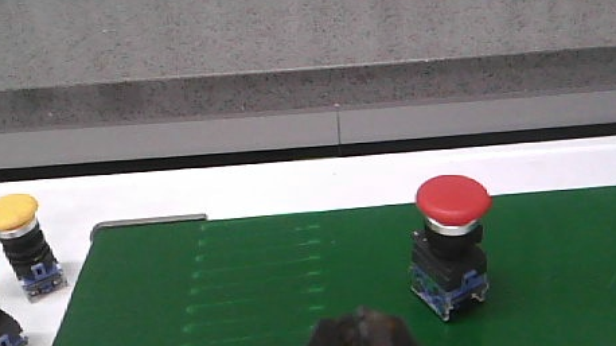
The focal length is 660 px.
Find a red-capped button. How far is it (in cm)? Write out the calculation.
Pixel: (452, 199)
Edge pixels: (416, 200), (490, 200)
Size in pixels = 490 - 416 = 74 px
True size: about 3.8 cm
Distance = focal length * true size / size in pixels = 660 * 3.8 / 74 = 33.9 cm
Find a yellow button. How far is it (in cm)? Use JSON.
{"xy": [12, 212], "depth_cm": 46.2}
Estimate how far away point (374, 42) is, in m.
0.600
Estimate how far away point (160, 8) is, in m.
0.688
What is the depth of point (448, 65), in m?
0.572
